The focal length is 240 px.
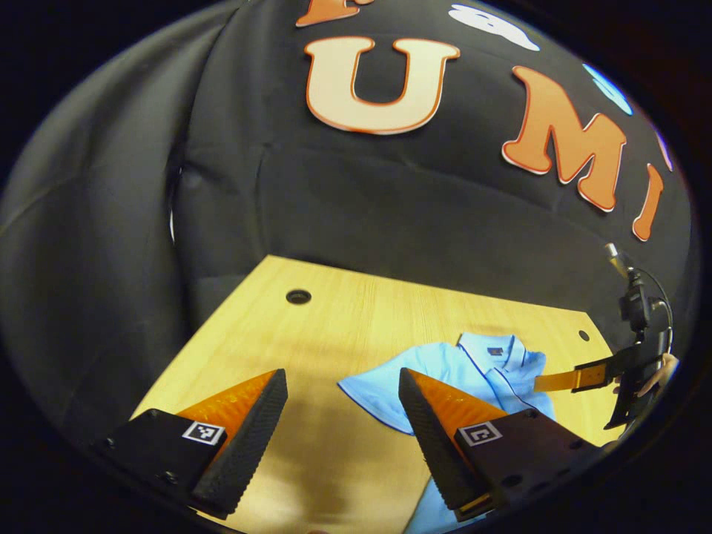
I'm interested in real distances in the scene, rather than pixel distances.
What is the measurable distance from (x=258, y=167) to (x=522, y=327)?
78.9 cm

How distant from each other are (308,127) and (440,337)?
0.58 metres

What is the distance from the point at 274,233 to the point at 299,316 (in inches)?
10.48

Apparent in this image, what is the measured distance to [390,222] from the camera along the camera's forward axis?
20.11 inches

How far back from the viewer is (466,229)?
0.47 m

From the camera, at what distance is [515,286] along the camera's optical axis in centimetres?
50.6

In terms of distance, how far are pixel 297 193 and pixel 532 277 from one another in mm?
622

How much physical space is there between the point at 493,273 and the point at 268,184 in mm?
596

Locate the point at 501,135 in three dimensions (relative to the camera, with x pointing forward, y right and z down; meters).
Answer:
(0.332, 0.291, -0.294)

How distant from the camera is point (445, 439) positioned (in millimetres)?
67

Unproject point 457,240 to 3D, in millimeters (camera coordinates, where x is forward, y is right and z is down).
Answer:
(488, 226, -67)

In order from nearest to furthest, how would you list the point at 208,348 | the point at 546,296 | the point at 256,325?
the point at 208,348 → the point at 256,325 → the point at 546,296

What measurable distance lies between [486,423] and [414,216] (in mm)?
472

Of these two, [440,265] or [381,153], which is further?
[440,265]

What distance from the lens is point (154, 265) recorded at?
1.187 feet

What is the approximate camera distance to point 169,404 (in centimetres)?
20.8

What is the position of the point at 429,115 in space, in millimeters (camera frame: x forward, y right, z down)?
(358, 148, -336)

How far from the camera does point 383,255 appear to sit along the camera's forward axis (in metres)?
0.56

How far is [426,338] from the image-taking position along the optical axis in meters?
0.43

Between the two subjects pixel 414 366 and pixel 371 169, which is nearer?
pixel 414 366

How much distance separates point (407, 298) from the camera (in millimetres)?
546

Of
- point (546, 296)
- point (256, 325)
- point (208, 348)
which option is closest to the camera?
point (208, 348)

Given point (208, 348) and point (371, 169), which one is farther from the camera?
point (371, 169)
